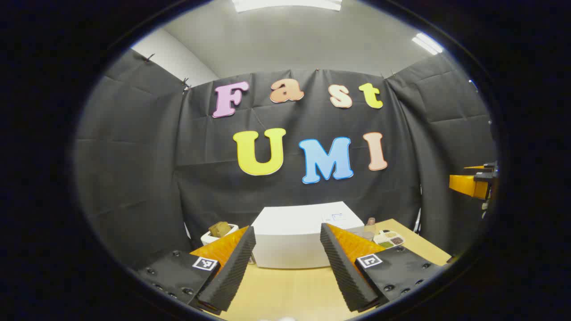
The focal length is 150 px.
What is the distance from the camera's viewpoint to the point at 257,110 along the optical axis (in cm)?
94.6

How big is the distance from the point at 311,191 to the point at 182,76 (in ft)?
6.515

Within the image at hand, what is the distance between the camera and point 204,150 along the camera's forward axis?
866 mm

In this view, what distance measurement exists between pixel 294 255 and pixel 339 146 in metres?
0.788

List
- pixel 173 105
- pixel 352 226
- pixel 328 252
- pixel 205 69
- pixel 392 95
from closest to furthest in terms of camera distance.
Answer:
pixel 328 252 → pixel 352 226 → pixel 173 105 → pixel 392 95 → pixel 205 69

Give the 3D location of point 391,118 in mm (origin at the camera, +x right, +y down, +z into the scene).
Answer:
(905, -435, 920)

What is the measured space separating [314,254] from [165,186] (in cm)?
95.8

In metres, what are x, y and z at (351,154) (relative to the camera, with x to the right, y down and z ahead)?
(0.462, -0.064, 0.917)

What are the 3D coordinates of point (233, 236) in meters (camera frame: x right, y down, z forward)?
(-0.050, 0.080, 0.112)

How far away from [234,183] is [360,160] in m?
0.875

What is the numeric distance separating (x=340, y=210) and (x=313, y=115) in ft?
2.366

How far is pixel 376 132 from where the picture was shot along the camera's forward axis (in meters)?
0.923

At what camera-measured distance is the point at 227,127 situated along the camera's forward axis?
915mm

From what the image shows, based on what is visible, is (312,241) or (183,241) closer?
(312,241)

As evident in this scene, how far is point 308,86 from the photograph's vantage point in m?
0.968

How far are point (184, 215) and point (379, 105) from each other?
186.7cm

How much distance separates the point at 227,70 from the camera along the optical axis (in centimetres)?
190.7

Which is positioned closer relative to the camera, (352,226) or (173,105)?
(352,226)

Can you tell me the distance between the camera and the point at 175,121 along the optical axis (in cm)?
81.2

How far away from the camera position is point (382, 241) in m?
0.525

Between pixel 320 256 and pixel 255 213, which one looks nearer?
pixel 320 256

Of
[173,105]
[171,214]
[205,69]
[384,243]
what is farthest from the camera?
[205,69]

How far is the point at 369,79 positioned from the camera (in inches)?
39.07
